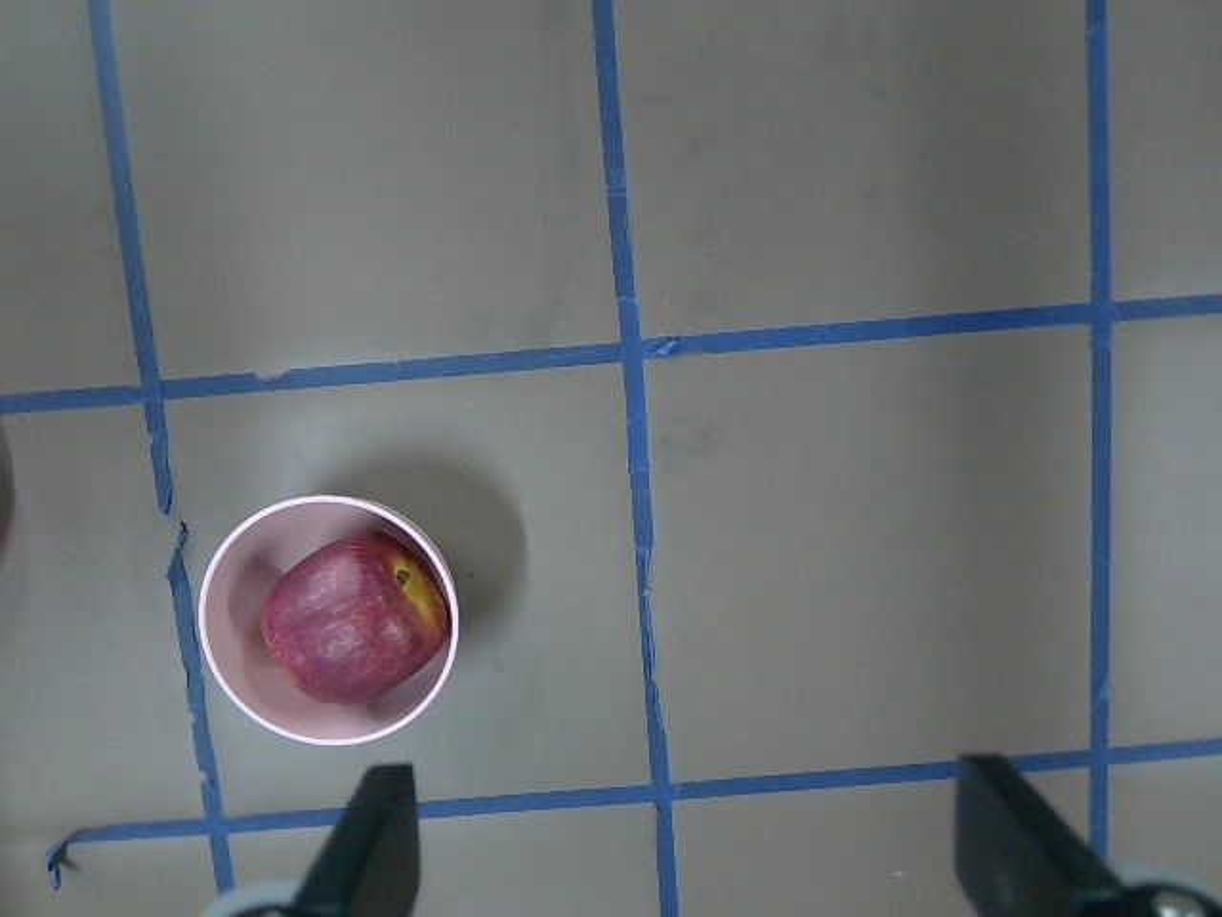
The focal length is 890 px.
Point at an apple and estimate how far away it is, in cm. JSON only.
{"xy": [358, 616], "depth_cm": 40.5}
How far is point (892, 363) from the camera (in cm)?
44.7
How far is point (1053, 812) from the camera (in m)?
0.125
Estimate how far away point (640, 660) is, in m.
0.470
